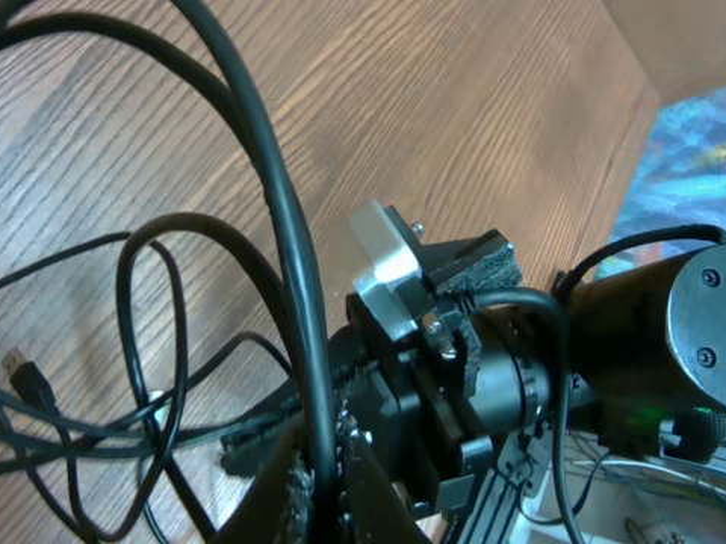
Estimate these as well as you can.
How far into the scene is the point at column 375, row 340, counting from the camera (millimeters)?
Roughly 208 mm.
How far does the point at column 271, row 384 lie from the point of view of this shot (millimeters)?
Roughly 383 mm.
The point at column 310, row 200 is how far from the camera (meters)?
Roughly 0.420 m.
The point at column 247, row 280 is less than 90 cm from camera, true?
Yes.
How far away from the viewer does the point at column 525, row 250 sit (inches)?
Roughly 22.6 in.
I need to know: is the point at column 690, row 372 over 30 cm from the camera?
No.
